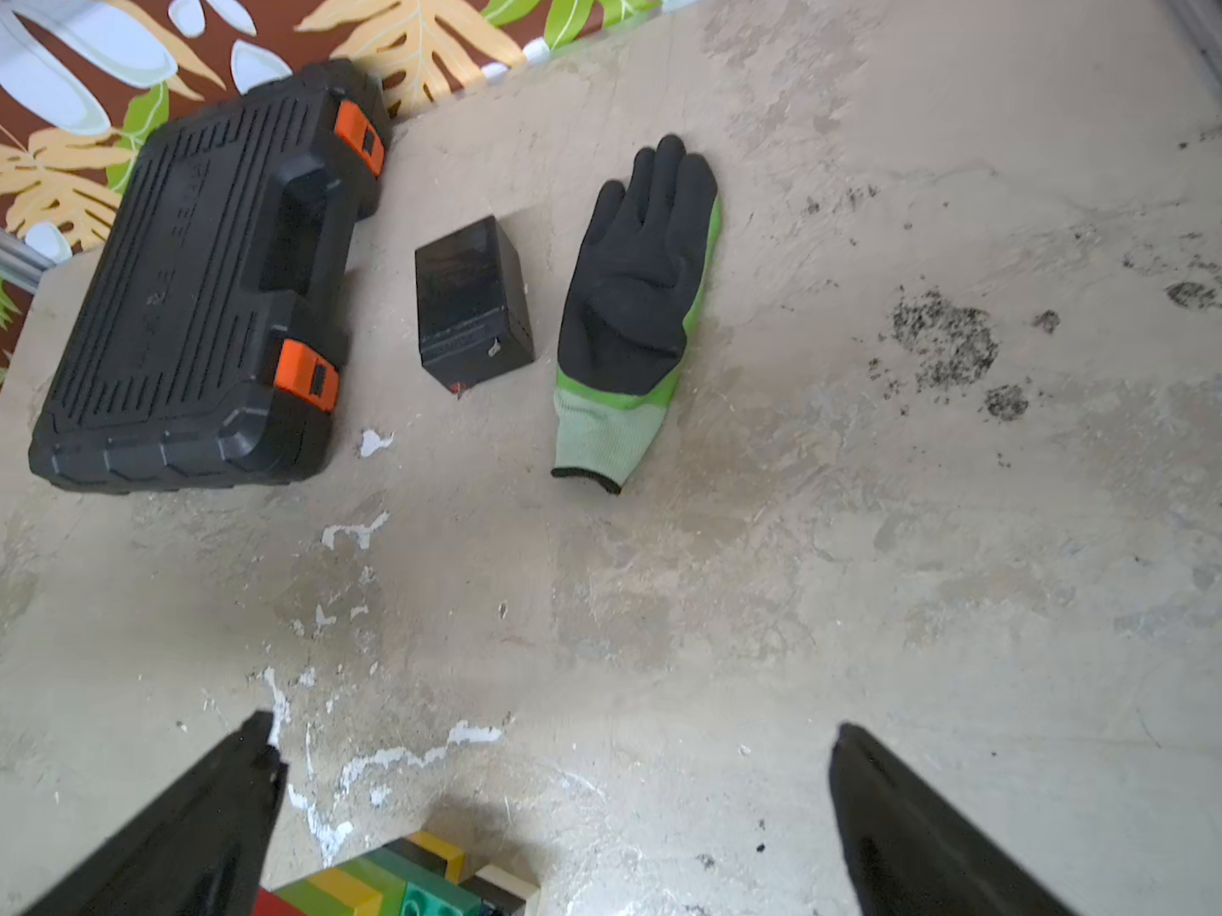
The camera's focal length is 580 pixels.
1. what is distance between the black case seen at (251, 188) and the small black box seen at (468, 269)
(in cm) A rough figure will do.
Straight line: 23 cm.
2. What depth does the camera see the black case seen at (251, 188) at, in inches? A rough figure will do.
19 in from the camera.
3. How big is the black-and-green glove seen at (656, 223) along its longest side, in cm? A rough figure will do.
24 cm end to end.
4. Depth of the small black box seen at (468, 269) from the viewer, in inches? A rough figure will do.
Somewhere near 16 in.
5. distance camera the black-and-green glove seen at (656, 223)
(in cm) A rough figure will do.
Approximately 39 cm.
